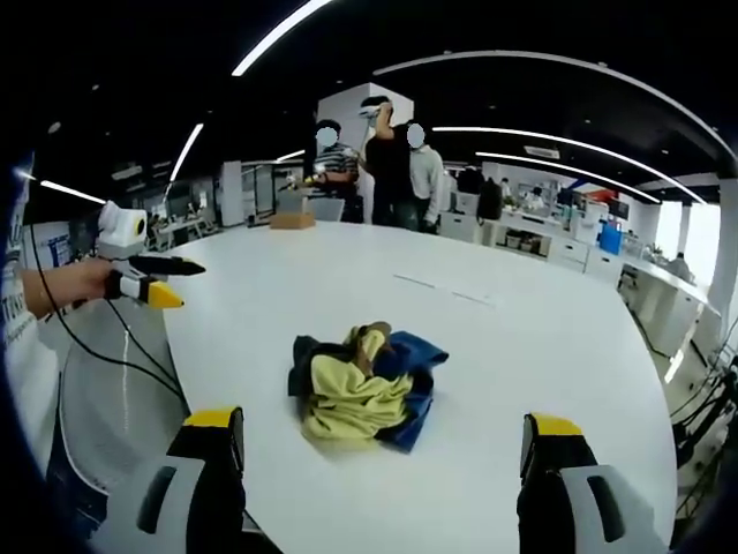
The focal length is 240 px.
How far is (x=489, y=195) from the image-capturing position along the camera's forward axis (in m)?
2.04

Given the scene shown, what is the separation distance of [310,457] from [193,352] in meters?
0.30

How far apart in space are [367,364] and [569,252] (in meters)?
2.31

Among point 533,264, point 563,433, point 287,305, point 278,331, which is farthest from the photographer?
point 533,264

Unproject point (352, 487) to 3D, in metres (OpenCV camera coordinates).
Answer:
(-0.025, 0.174, 0.176)

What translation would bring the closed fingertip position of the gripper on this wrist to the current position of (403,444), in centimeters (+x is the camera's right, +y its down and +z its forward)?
(1.4, 9.5, 9.3)

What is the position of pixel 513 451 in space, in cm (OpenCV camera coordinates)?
(14.8, 16.7, 20.0)

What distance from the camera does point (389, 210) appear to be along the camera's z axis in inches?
61.64

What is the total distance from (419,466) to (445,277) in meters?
0.54

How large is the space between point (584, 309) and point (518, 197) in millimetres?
5726

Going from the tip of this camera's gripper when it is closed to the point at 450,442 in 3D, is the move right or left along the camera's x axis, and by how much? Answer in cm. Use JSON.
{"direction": "right", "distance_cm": 6.5}

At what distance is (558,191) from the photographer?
427.0 cm

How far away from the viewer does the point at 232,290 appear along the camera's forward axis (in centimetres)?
57.8

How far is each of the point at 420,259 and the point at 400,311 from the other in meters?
0.39

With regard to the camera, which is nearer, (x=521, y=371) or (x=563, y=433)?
(x=563, y=433)

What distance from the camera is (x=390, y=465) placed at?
0.20 metres

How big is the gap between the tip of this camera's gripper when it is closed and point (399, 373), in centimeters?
13.8

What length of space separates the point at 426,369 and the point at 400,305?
0.26 metres

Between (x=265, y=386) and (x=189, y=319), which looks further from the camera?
(x=189, y=319)

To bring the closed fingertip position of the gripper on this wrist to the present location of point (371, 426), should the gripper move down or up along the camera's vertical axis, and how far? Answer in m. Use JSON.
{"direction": "down", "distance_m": 0.073}

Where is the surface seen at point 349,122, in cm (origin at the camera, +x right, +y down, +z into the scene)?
(-36.5, -221.7, 246.7)

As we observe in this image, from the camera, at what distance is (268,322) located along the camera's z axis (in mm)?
441

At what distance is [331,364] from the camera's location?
254mm

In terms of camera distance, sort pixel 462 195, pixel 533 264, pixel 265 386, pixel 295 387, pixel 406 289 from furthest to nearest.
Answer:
pixel 462 195 > pixel 533 264 > pixel 406 289 > pixel 265 386 > pixel 295 387

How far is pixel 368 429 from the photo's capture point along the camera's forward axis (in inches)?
8.73

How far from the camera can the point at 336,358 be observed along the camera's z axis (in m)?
0.27

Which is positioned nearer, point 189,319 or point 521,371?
point 521,371
